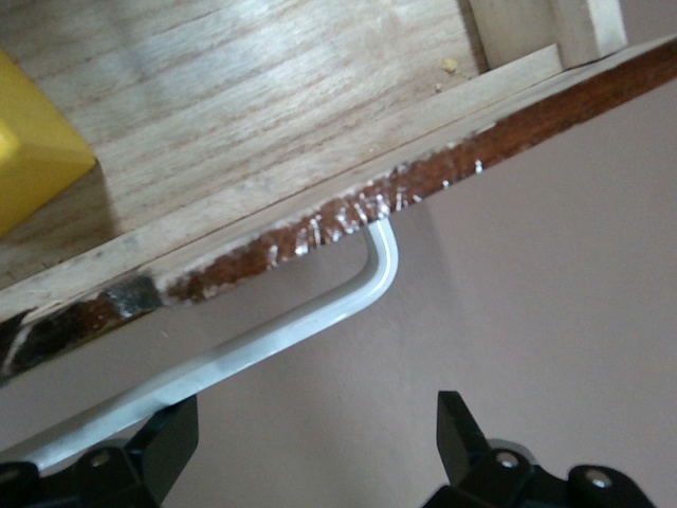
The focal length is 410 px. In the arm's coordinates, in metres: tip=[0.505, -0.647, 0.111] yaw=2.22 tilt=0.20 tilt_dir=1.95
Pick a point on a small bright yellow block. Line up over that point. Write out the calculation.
Small bright yellow block: pixel (46, 156)
Spot straight below the gripper: (292, 326)
Error right in the picture ≈ -0.091 m
Error up in the picture ≈ 0.102 m
Picture right, in the arm's axes = (cos(yaw), sin(yaw)) = (cos(2.22), sin(2.22)) = (-0.605, 0.797)
Picture up, in the arm's axes = (-sin(yaw), cos(yaw)) = (-0.797, -0.605)
Move = error right × picture right + error up × picture up = -0.091 × (-0.605, 0.797) + 0.102 × (-0.797, -0.605) = (-0.026, -0.134) m
New position = tip + move = (0.505, -0.647) + (-0.026, -0.134) = (0.479, -0.781) m
Length of the move = √((-0.026)² + (-0.134)²) = 0.136 m
Lined up before the move (within 0.02 m)? 0.136 ≥ 0.02, so no
